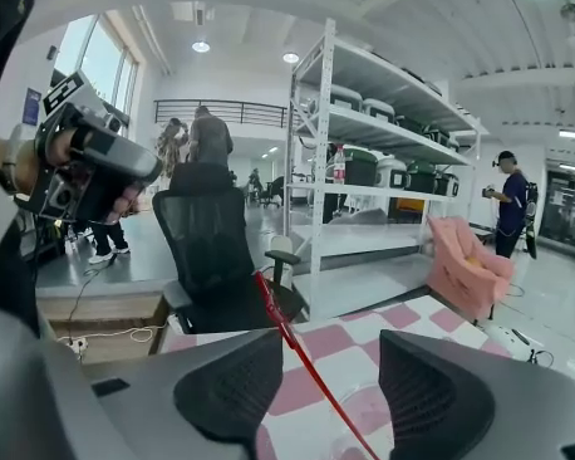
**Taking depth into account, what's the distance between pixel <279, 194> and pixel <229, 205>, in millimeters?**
They're about 4966 millimeters apart.

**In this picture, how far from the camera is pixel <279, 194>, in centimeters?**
It's 601.8 centimeters away.

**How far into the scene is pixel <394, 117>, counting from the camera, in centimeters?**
Around 125.1 centimeters.

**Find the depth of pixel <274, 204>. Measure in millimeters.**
Looks like 6268 millimeters.

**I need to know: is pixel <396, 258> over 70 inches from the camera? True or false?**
True.

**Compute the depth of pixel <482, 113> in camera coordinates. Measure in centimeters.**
I'd estimate 202.6 centimeters.

